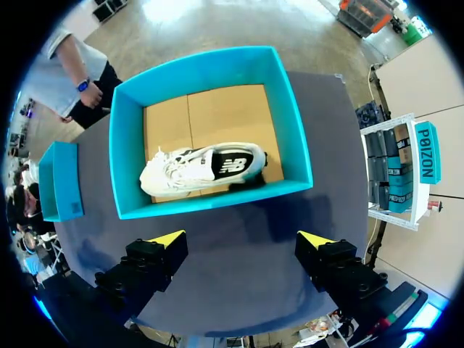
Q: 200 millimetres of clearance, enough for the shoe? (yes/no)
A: yes
